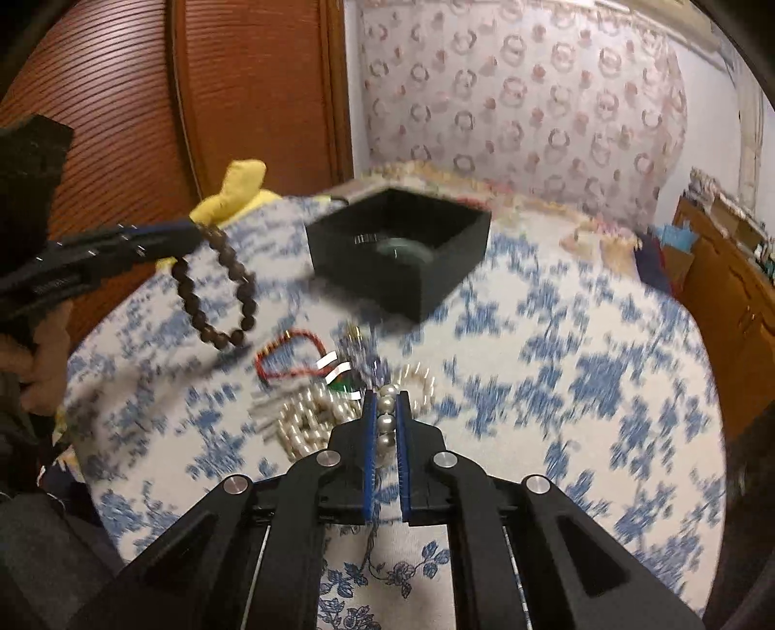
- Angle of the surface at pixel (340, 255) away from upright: 1 deg
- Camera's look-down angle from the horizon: 43 deg
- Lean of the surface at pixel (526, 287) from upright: 90 deg
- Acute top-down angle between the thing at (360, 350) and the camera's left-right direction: 68 deg
